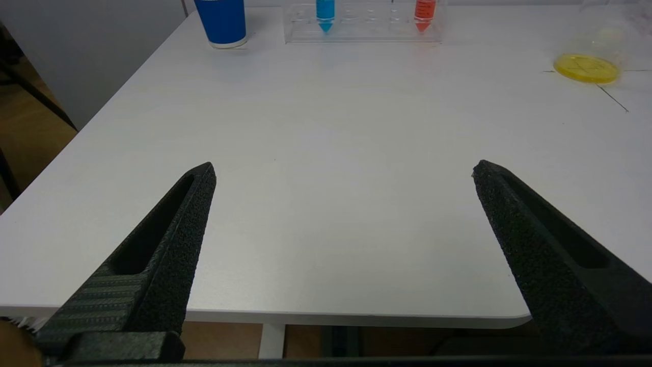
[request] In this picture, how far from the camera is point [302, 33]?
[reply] 526mm from the camera.
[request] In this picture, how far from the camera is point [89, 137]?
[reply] 352mm from the camera.
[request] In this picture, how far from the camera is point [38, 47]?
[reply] 767mm from the camera.
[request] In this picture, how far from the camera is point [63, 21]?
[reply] 716mm from the camera.
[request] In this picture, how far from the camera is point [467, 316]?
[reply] 209mm from the camera.
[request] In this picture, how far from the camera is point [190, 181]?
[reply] 107mm from the camera.
